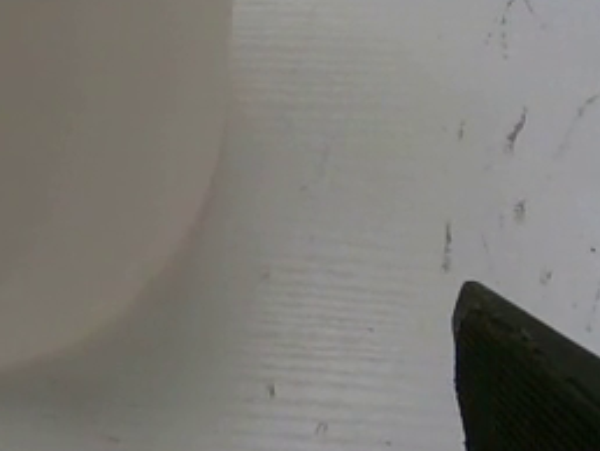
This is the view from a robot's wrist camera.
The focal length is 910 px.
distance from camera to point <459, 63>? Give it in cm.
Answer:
About 28.7 cm.
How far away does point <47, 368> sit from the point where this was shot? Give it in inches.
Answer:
About 9.6 in.
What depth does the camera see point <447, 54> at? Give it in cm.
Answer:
About 28.8 cm.
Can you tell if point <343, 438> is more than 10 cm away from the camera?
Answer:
Yes.
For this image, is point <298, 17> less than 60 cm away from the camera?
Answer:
Yes.
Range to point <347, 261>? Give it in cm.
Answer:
About 26.0 cm.
